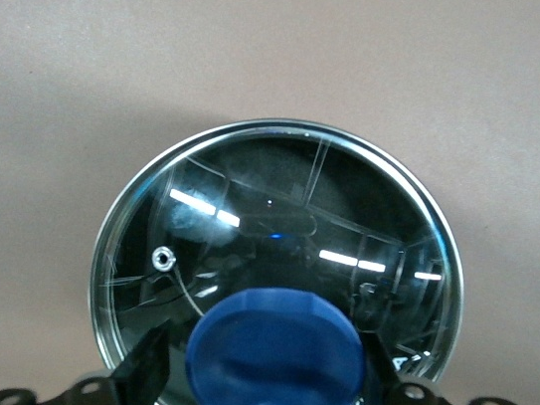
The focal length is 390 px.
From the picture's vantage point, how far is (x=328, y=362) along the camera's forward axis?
0.416 ft

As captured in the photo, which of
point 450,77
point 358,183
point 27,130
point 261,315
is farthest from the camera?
point 27,130

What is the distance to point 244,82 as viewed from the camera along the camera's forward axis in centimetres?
24.1

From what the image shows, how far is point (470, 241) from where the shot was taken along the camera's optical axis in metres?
0.247

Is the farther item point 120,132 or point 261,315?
point 120,132

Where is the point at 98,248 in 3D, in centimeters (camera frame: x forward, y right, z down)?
(17.2, -7.5, 2.0)

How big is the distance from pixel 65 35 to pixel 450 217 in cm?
26.9

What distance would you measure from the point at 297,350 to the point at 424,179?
0.160m

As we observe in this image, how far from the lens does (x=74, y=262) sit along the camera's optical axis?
26.7cm

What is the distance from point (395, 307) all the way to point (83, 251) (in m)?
0.207

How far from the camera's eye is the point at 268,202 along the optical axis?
0.575 ft

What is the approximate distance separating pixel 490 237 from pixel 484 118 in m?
0.077

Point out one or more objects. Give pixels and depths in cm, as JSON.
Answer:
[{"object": "blue lid knob", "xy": [275, 363], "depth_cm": 12.9}]

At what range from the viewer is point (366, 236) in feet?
0.566

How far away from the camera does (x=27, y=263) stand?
0.883 ft

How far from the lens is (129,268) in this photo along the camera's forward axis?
17.9 centimetres

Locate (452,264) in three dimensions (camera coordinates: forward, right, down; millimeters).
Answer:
(159, 78, 26)

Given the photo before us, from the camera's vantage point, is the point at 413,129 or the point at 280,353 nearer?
the point at 280,353
